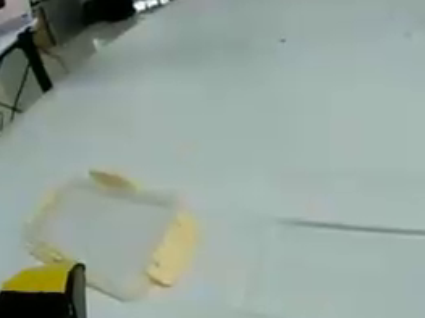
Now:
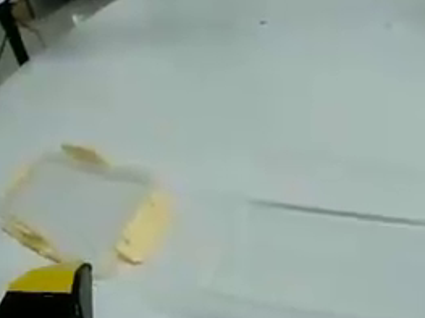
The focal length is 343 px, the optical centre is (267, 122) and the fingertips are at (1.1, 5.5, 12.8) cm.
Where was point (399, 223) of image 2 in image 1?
[423, 235]
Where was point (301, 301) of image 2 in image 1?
[324, 317]
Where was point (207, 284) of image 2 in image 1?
[234, 304]
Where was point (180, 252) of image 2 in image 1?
[208, 273]
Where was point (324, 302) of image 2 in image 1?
[345, 317]
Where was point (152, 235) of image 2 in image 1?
[179, 256]
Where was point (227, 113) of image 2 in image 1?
[249, 133]
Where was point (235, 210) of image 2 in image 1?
[259, 230]
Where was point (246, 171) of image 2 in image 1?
[270, 191]
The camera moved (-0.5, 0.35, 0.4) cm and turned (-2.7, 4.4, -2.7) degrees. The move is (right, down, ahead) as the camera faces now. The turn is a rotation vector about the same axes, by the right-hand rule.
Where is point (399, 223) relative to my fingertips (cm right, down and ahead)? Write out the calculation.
Match in image 1: (423, 235)
Lens distortion: too large to triangulate
Depth ≈ 23.8 cm
Right of the camera ≈ 10.0 cm
Down from the camera ≈ 7.7 cm
From the fingertips = (right, down, depth) - fingertips = (10.0, 7.7, 23.8) - (1.1, 5.5, 12.8) = (8.9, 2.2, 11.0) cm
Between the fingers? no
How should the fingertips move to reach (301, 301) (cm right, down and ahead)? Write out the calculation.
Match in image 1: (324, 317)
Lens distortion: too large to triangulate
Depth ≈ 19.9 cm
Right of the camera ≈ 2.2 cm
Down from the camera ≈ 11.5 cm
From the fingertips = (right, down, depth) - fingertips = (2.2, 11.5, 19.9) - (1.1, 5.5, 12.8) = (1.1, 6.0, 7.1) cm
Between the fingers? no
